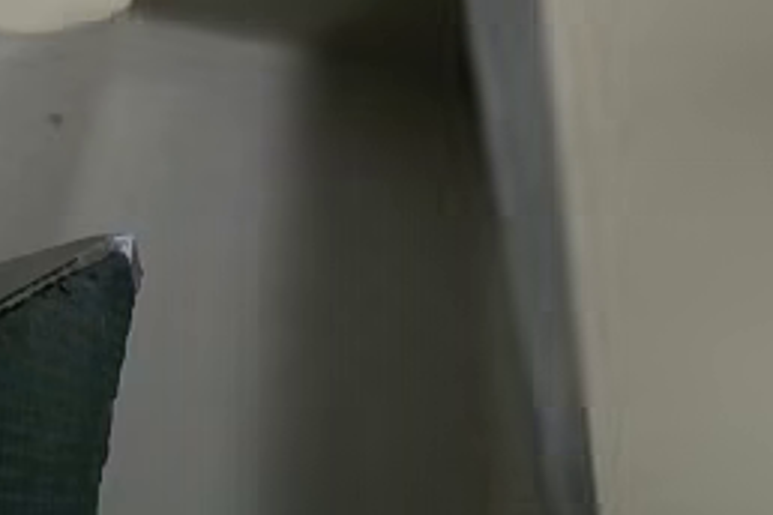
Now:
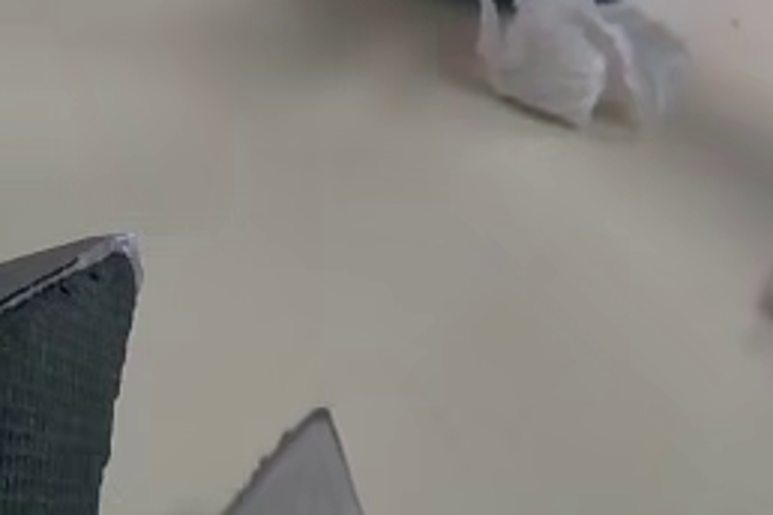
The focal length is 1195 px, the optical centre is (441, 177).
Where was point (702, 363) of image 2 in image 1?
out of view
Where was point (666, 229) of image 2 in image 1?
out of view
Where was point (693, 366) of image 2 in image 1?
out of view
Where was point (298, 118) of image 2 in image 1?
out of view
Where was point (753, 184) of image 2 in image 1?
out of view
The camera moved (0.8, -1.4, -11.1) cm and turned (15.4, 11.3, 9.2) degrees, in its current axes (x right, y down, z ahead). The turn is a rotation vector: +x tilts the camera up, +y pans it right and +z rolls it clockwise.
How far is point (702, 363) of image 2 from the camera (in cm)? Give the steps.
In image 1: out of view, so can't triangulate
Depth ~ 32.8 cm
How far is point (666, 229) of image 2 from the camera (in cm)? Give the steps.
In image 1: out of view, so can't triangulate
Depth ~ 38.9 cm
